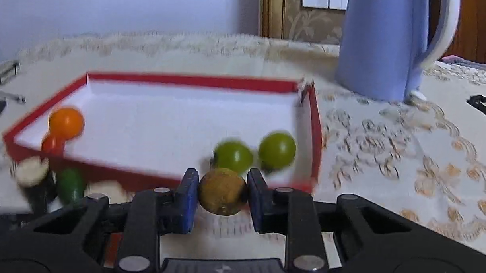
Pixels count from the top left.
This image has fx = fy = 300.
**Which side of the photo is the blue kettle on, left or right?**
Right.

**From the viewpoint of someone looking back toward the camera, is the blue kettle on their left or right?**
Left.

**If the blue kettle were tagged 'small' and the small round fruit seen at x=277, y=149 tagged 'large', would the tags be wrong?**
Yes.

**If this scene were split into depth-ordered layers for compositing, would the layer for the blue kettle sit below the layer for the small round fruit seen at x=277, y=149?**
Yes.

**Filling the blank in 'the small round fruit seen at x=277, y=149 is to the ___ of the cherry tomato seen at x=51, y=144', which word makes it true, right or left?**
Right.

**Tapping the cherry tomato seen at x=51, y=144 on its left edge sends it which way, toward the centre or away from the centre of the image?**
Toward the centre.

